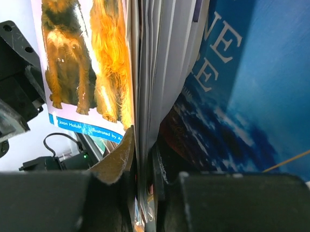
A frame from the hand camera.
Operator: Could you tell me how far to the left or right the dog cover seen at x=78, y=54 is from the fingers?
Robot: 5.0 cm to the left, more or less.
Operator: Tool tip moves 2.5 cm along its heading. Still short of the dog cover seen at x=78, y=54 afterwards?
Robot: Yep.
